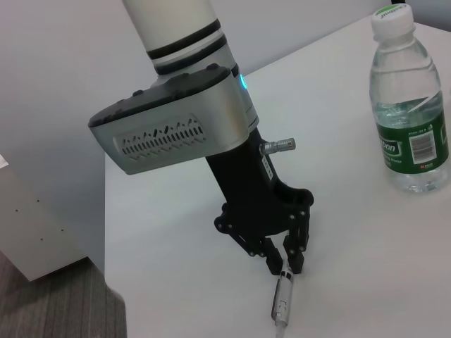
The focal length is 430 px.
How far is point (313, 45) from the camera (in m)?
0.83
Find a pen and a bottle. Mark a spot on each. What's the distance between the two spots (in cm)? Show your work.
Pen: pixel (282, 305), depth: about 36.4 cm
Bottle: pixel (409, 106), depth: about 36.8 cm
Offset across the image: about 20.1 cm
Depth offset = 36.8 - 36.4 = 0.4 cm
Distance = sqrt(offset across the image^2 + depth offset^2) = sqrt(20.1^2 + 0.4^2) = 20.1 cm
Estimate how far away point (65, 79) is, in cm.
75.5
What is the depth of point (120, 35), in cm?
74.6
